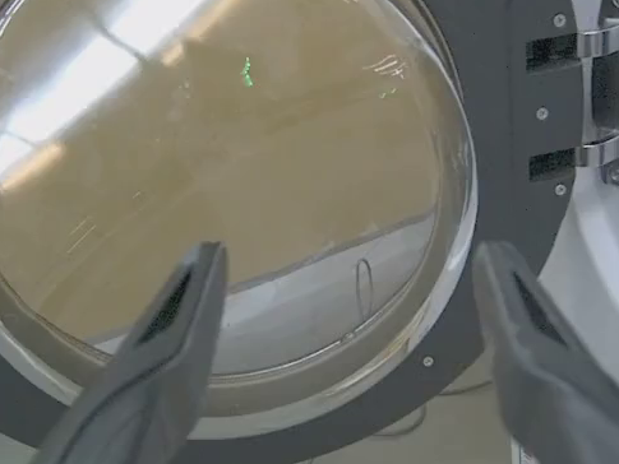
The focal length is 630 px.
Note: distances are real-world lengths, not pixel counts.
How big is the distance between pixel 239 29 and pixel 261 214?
0.100 metres

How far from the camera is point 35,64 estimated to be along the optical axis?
0.327 meters

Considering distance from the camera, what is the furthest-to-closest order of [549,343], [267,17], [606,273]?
[606,273] > [267,17] > [549,343]

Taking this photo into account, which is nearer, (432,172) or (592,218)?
(432,172)

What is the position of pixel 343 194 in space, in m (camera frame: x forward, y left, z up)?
(0.355, -0.019, 0.021)

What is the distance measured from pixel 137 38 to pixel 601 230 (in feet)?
1.153

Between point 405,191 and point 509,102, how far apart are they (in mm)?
95

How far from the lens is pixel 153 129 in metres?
0.335

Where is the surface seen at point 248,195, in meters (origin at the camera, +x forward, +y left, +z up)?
(0.350, 0.034, 0.020)

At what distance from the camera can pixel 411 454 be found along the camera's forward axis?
31.53 inches

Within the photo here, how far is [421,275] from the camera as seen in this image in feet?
1.223

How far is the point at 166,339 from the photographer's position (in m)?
0.091

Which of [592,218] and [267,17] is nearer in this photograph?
[267,17]

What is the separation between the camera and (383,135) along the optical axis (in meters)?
0.345

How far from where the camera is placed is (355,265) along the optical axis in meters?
0.369

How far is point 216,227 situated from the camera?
1.159 ft

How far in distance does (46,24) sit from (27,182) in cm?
8.3

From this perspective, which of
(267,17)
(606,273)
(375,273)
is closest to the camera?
(267,17)

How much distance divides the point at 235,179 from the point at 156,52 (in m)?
0.077

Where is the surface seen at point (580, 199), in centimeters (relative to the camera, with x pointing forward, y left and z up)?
(46.2, -20.4, 2.5)

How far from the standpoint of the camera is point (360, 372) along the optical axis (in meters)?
0.375

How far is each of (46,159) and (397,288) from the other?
0.209m

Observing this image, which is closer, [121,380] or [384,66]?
[121,380]
